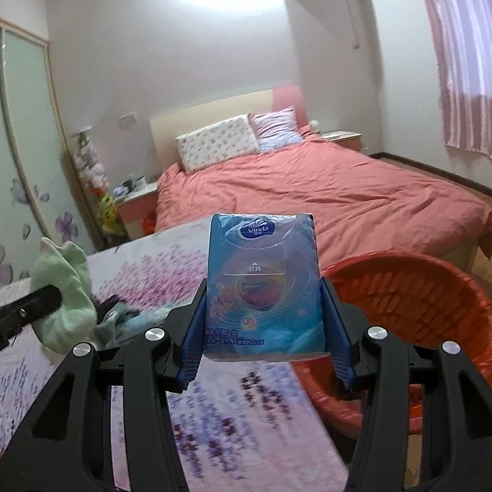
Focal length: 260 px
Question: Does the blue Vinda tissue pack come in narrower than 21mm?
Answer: No

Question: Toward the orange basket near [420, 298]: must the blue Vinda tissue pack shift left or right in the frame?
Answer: Right

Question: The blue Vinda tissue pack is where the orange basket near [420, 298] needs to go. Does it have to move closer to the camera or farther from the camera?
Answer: Closer

